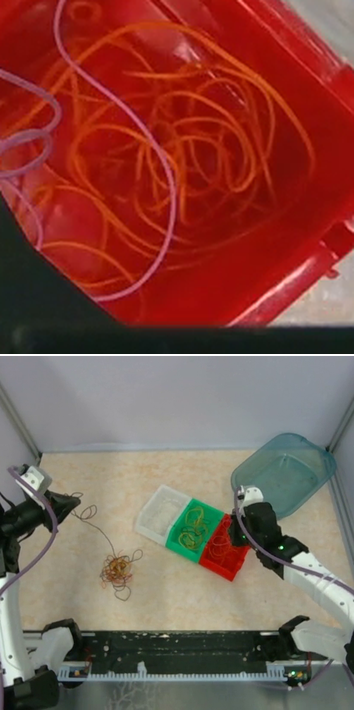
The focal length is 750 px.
Input: Estimate how far the spot at pixel x=38, y=279 lies from the spot at pixel x=260, y=155 in the physical scene. Give it in centimeters.
Output: 15.7 cm.
Input: Tell me which of the spot at pixel x=38, y=279 and the spot at pixel x=344, y=150 sits nearer to the lens.
Output: The spot at pixel x=38, y=279.
Input: Distance from the spot at pixel x=251, y=234 to the spot at pixel x=253, y=10? Give it in centimeters.
Output: 7.1 cm.
Input: How far does the camera sit from the spot at pixel x=251, y=234? Give it in centimeters.
Output: 24.4 cm.
